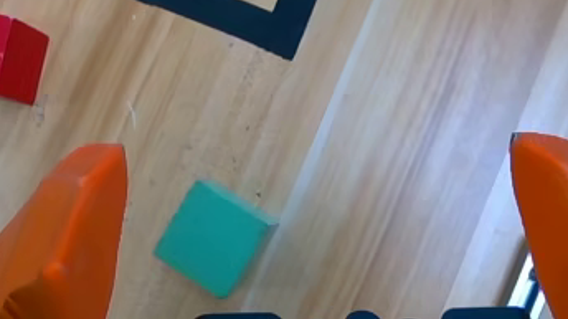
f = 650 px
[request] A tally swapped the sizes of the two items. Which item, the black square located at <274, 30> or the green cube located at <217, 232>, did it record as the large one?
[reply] The green cube
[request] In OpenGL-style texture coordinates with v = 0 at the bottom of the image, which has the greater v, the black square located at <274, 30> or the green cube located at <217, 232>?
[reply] The black square
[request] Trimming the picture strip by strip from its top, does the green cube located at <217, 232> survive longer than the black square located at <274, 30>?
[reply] Yes
